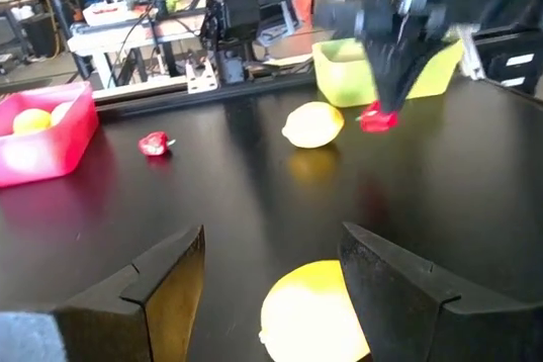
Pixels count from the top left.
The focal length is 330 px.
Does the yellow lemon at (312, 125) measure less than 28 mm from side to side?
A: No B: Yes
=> A
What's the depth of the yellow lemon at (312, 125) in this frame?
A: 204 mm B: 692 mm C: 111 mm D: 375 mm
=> D
